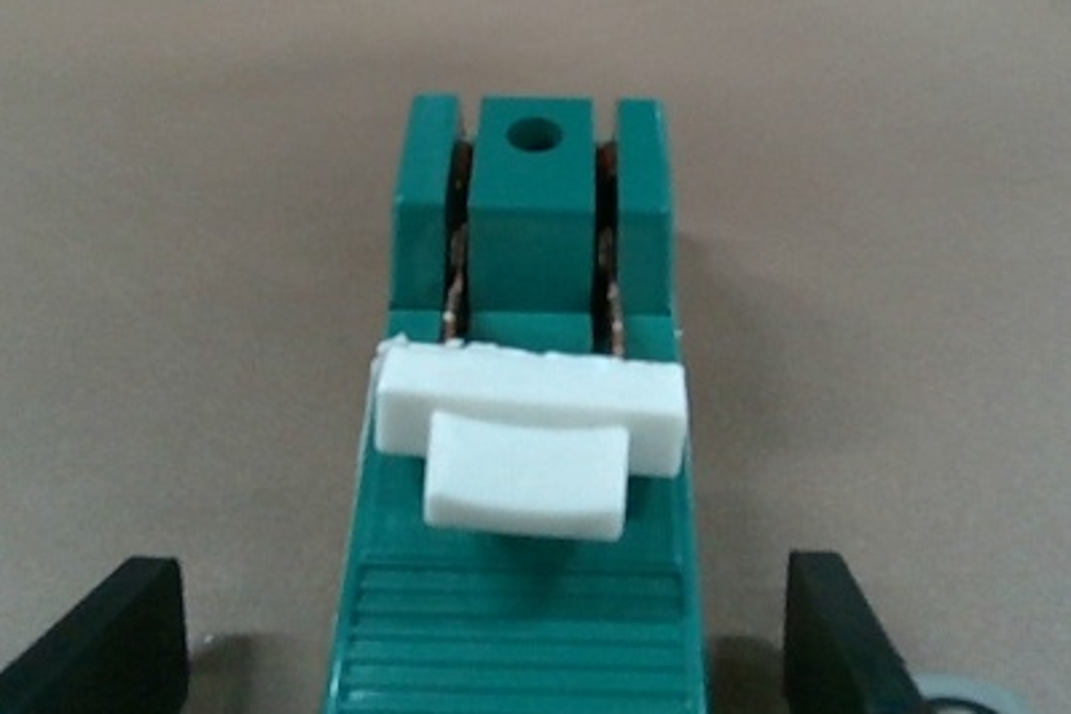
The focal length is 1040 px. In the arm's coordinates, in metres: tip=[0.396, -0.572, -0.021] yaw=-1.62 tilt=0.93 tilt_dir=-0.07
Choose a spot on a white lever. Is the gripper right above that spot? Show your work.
White lever: pixel (530, 436)
Spot straight below the gripper: (485, 614)
Offset right in the image ~ 0.006 m
Offset up in the image ~ -0.008 m (measured parallel to the ground, though from here the point appears above the landing spot)
Image right, in the arm's axes = (cos(yaw), sin(yaw)) = (cos(-1.62), sin(-1.62)) = (-0.049, -0.999)
Image up, in the arm's axes = (-sin(yaw), cos(yaw)) = (0.999, -0.049)
Move = offset right * image right + offset up * image up = 0.006 * (-0.049, -0.999) + (-0.008) * (0.999, -0.049) = (-0.008, -0.006) m
Target = tip + move = (0.396, -0.572) + (-0.008, -0.006) = (0.388, -0.578) m
Distance to move = sqrt((-0.008)**2 + (-0.006)**2) = 0.010 m
Lined up (within 0.02 m)? 0.010 < 0.02, so yes
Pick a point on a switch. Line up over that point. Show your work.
Switch: pixel (527, 626)
Spot straight below the gripper: (485, 614)
Offset right in the image ~ 0.006 m
Offset up in the image ~ -0.024 m
Image right, in the arm's axes = (cos(yaw), sin(yaw)) = (cos(-1.62), sin(-1.62)) = (-0.049, -0.999)
Image up, in the arm's axes = (-sin(yaw), cos(yaw)) = (0.999, -0.049)
Move = offset right * image right + offset up * image up = 0.006 * (-0.049, -0.999) + (-0.024) * (0.999, -0.049) = (-0.024, -0.005) m
Target = tip + move = (0.396, -0.572) + (-0.024, -0.005) = (0.372, -0.577) m
Distance to move = sqrt((-0.024)**2 + (-0.005)**2) = 0.025 m
Lined up already (within 0.02 m)? 0.025 >= 0.02, so no
